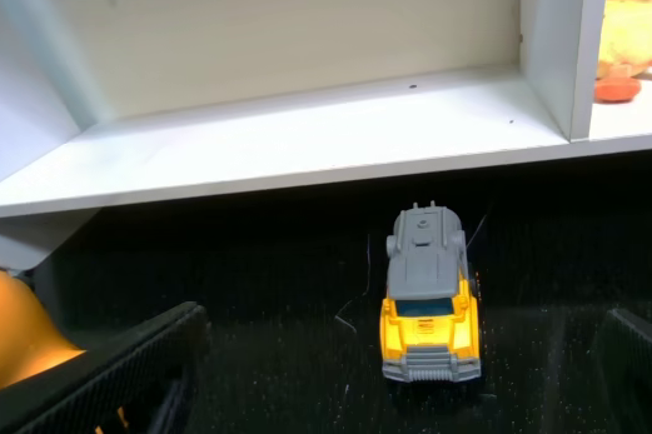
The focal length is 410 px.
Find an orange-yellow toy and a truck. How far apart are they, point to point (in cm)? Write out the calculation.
Orange-yellow toy: at (635, 23), depth ≈ 31.7 cm
Truck: at (429, 308), depth ≈ 22.7 cm
Difference in the image plane ≈ 26.7 cm
Depth difference = 31.7 - 22.7 = 9.0 cm
Straight-line distance = √(difference in the image plane² + depth difference²) = √(26.7² + 9.0²) = 28.2 cm
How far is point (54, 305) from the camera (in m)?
0.374
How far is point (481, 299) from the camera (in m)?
0.294
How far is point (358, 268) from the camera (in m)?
0.345
